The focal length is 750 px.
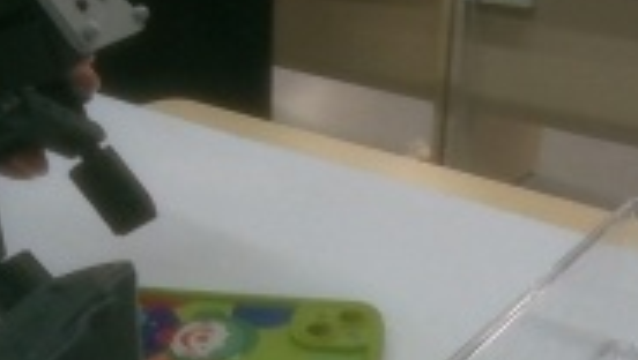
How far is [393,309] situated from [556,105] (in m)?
1.49

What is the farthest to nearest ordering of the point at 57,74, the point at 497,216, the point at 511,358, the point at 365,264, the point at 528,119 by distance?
the point at 528,119 → the point at 497,216 → the point at 365,264 → the point at 57,74 → the point at 511,358

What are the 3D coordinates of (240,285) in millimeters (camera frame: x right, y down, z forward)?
(-41, 57, 400)

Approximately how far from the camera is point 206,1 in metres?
1.64

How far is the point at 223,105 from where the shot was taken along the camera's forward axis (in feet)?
5.58

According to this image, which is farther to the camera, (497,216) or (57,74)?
(497,216)

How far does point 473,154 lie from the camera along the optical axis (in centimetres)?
202.1

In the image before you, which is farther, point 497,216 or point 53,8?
point 497,216

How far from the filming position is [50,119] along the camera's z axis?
1.043 ft

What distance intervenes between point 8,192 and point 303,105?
255.9cm

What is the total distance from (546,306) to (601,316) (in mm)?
89

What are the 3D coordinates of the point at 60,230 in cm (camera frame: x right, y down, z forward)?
(-15.5, 3.1, 46.3)

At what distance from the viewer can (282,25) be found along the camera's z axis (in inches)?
86.07

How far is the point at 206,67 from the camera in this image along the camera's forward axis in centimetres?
169.3

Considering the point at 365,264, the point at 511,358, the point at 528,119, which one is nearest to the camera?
the point at 511,358

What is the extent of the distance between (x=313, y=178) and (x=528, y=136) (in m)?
1.88

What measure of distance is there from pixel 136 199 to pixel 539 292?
196 millimetres

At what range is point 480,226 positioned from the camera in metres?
0.47

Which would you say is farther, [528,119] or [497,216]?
[528,119]

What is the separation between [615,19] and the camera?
1612mm

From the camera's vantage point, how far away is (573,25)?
1.67 m

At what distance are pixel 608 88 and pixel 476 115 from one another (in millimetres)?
342

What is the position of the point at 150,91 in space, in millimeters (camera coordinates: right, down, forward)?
(-369, -191, 1718)
